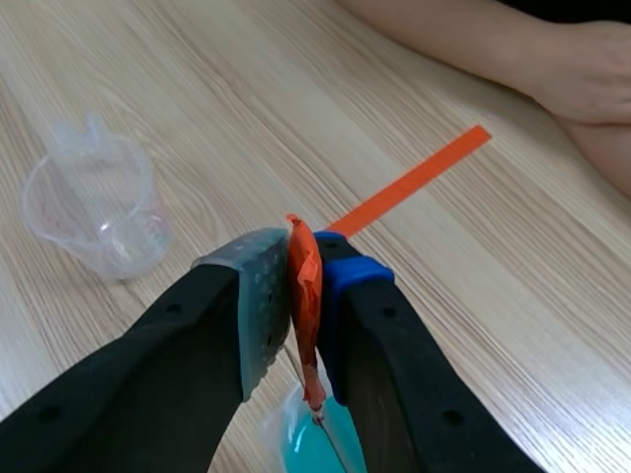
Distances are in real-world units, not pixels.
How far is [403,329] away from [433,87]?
0.477 meters

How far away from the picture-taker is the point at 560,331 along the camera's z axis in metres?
0.399

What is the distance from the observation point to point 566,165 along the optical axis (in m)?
0.465

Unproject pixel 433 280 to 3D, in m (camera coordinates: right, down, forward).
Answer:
(0.096, 0.036, 0.428)

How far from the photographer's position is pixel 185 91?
1.798 feet

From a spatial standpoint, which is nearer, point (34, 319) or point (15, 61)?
point (34, 319)

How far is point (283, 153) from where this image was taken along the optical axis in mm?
500

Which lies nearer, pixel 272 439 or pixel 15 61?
pixel 272 439

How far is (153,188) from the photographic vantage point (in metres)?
0.396

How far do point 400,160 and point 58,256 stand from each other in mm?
314

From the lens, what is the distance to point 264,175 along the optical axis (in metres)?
0.491

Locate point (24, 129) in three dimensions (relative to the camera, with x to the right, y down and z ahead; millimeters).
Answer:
(-289, -107, 541)

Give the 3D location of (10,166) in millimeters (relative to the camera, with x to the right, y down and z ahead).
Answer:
(-292, -67, 520)

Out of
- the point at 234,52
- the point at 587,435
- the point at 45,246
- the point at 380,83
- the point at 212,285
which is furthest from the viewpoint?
the point at 234,52

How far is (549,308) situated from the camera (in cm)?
40.7

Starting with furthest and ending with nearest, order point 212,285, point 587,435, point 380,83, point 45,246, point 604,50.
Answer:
point 380,83, point 45,246, point 604,50, point 587,435, point 212,285

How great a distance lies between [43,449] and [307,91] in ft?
1.657

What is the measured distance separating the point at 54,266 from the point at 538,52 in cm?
45.2

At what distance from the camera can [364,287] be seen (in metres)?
0.100

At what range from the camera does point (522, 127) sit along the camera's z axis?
489 mm

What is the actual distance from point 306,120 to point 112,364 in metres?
0.461

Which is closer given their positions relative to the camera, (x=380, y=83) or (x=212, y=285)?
(x=212, y=285)

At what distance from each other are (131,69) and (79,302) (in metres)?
0.261
